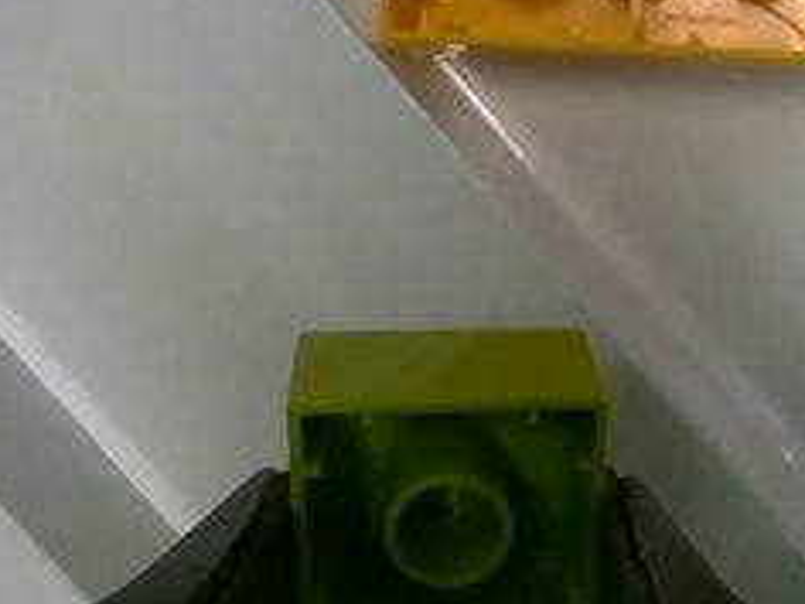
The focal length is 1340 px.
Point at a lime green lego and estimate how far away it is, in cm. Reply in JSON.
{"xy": [445, 448], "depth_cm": 13.5}
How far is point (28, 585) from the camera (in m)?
0.217
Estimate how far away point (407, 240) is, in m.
0.197
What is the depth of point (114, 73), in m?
0.199
